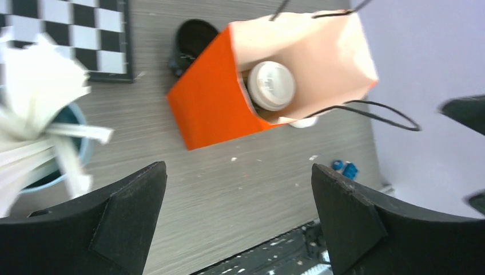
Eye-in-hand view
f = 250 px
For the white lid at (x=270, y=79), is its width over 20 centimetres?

No.

